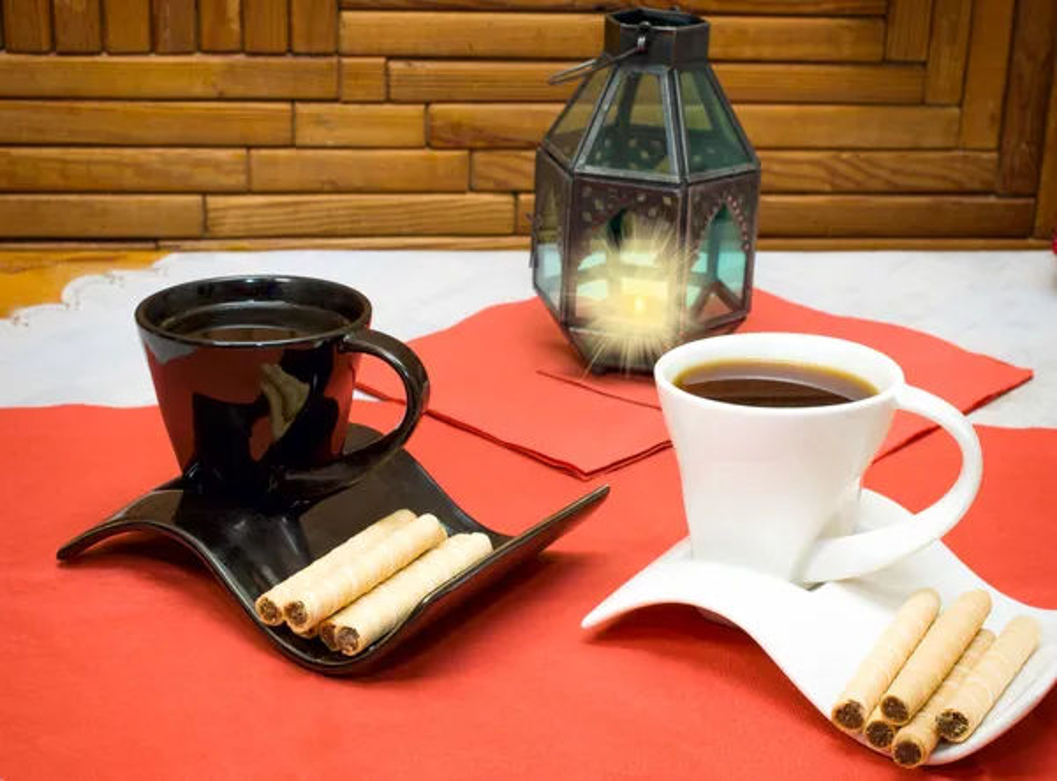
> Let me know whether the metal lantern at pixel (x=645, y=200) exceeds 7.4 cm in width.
Yes
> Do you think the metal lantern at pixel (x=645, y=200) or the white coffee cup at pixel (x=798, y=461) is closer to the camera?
Between the metal lantern at pixel (x=645, y=200) and the white coffee cup at pixel (x=798, y=461), the lens is nearest to the white coffee cup.
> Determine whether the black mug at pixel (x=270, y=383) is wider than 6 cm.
Yes
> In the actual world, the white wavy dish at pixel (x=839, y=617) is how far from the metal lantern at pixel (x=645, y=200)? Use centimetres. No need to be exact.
The straight-line distance between the white wavy dish at pixel (x=839, y=617) and the metal lantern at pixel (x=645, y=200) is 34 cm.
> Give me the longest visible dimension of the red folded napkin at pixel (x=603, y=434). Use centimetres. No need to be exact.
A ruler laid along the red folded napkin at pixel (x=603, y=434) would read about 33 cm.
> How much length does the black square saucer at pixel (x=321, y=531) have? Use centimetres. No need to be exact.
Physically, the black square saucer at pixel (x=321, y=531) is about 19 cm in length.
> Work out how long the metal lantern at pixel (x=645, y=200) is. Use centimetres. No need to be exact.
In the real world, the longest dimension of the metal lantern at pixel (x=645, y=200) is about 18 cm.
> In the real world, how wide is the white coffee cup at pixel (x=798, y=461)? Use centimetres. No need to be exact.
A gripper closing on the white coffee cup at pixel (x=798, y=461) needs an opening of about 9 cm.
